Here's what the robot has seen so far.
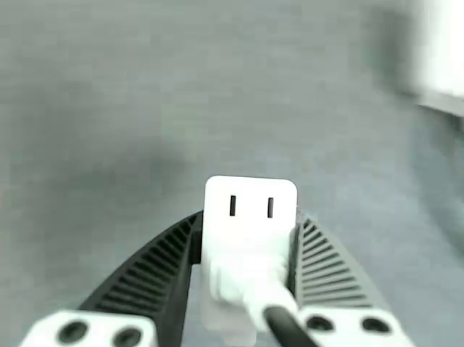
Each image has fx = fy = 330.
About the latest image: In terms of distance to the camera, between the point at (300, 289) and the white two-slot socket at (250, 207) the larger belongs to the white two-slot socket at (250, 207).
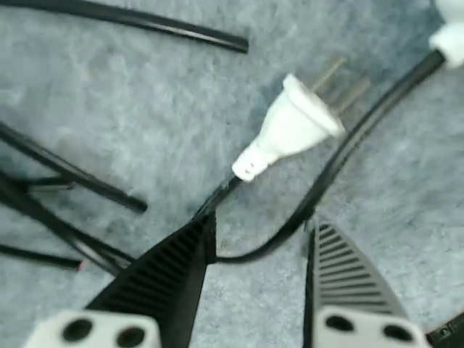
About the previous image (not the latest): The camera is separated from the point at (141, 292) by 8.8 cm.
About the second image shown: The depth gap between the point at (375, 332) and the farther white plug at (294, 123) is 3.1 cm.
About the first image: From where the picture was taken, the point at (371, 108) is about 19.7 cm away.
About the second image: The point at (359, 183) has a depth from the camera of 13.4 cm.
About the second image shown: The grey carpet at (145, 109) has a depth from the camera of 11.0 cm.
